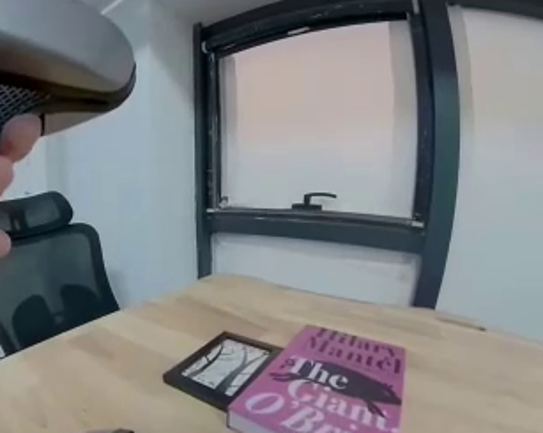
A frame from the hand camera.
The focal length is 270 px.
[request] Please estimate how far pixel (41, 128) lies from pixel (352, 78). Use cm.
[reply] About 110.7 centimeters apart.
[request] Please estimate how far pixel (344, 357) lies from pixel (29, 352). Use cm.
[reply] About 50.6 centimeters apart.
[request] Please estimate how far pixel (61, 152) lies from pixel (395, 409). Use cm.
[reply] About 174.7 centimeters apart.
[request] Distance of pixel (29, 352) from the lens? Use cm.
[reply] Around 28.5 centimeters.
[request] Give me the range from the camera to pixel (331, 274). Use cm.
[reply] Roughly 104.6 centimeters.
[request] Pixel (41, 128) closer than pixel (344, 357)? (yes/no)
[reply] Yes.
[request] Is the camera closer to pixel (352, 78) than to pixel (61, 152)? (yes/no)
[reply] Yes.
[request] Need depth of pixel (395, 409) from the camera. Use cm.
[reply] That's 22.6 centimeters.
